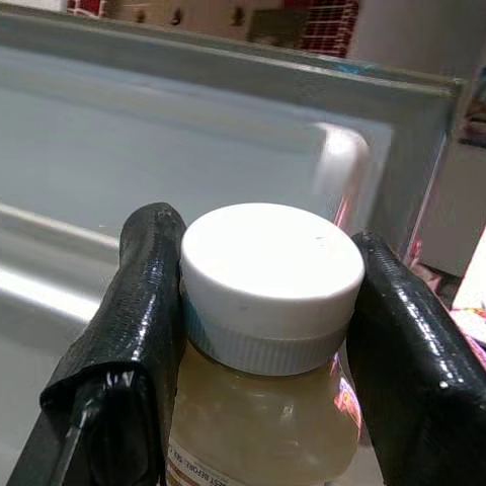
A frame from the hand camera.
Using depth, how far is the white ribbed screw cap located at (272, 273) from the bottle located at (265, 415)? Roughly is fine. They're about 3 centimeters apart.
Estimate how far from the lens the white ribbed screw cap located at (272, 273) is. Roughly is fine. Looks like 7 centimeters.
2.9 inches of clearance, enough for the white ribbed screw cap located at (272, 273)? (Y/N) Y.
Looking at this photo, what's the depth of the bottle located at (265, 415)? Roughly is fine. Depth: 8 centimeters.
